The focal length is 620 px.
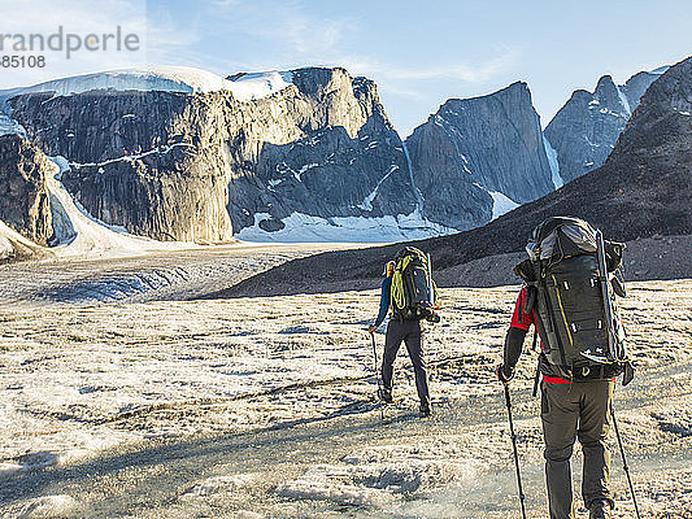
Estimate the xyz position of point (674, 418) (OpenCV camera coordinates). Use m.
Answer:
(3.92, 1.90, 7.39)

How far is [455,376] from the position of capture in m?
11.2

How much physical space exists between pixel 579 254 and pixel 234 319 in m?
16.9

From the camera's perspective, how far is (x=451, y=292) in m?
26.2

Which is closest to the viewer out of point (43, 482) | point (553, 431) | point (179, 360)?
point (553, 431)

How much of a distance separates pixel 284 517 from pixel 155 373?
759cm

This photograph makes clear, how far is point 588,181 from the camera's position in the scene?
163 feet

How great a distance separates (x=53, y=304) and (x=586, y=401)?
44276mm

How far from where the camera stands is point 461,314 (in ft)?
63.6

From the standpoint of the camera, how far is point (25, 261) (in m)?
63.0

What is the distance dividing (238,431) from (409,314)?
113 inches

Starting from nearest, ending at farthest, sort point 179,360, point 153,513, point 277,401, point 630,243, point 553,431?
point 553,431, point 153,513, point 277,401, point 179,360, point 630,243

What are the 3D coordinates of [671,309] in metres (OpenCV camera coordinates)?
(9.91, 1.52, 18.80)

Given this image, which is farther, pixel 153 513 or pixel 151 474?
pixel 151 474

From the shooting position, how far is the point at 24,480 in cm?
673

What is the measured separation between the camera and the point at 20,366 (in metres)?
12.8

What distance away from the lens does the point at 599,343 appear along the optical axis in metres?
4.44

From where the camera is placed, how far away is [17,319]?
2026cm

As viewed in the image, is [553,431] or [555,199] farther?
[555,199]

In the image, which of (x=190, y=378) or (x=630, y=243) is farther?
(x=630, y=243)

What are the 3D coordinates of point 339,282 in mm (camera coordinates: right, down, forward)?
(-405, 1409, 38029)

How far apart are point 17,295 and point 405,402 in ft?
143

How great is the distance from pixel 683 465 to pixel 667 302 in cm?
1632
